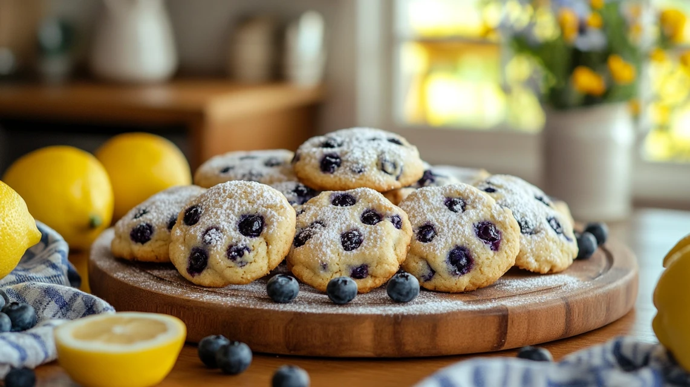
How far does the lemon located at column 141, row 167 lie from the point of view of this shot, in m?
0.87
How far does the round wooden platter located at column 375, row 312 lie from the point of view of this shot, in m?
0.62
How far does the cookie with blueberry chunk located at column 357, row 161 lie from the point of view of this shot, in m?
0.72
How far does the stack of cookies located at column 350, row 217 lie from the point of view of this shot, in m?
0.67
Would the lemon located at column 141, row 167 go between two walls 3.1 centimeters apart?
No.
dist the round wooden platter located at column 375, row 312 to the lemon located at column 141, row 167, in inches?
12
